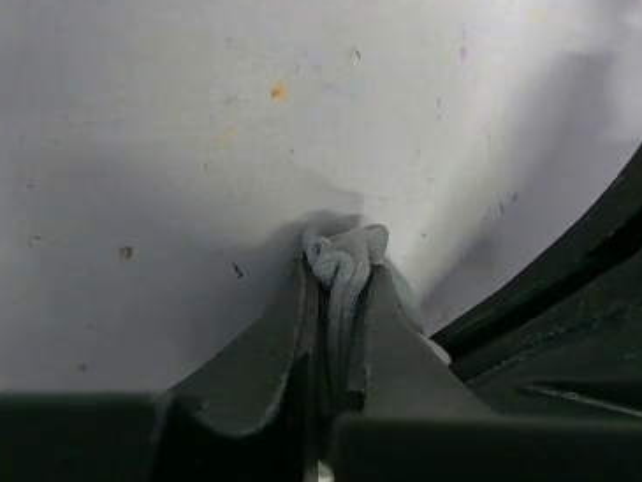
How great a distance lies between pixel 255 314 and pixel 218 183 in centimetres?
3.3

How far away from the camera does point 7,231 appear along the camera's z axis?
0.384ft

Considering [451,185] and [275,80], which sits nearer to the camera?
[275,80]

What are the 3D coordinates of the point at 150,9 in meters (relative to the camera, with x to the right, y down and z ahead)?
(-0.029, -0.040, 0.119)

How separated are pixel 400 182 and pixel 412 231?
1.6cm

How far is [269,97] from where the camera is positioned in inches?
5.53

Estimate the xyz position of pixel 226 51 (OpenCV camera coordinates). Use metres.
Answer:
(-0.018, -0.036, 0.131)

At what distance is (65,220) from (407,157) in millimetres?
84

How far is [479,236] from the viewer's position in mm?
202

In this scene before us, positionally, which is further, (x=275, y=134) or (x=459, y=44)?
(x=459, y=44)

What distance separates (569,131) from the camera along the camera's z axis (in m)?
0.217

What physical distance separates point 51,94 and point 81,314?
41 mm

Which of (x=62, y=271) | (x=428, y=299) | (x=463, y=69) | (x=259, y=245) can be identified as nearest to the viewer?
(x=62, y=271)

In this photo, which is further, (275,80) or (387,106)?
(387,106)

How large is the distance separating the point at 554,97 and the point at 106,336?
14.7 cm

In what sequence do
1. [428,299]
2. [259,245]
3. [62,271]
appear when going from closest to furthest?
1. [62,271]
2. [259,245]
3. [428,299]

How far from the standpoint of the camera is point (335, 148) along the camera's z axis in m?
0.156

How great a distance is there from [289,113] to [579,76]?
0.375ft

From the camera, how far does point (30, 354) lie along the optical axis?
4.99 inches

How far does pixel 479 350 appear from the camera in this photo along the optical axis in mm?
162

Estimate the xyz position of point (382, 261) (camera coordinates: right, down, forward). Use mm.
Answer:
(15, 5, 168)

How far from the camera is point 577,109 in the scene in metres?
0.216

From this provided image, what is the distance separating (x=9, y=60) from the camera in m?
0.108
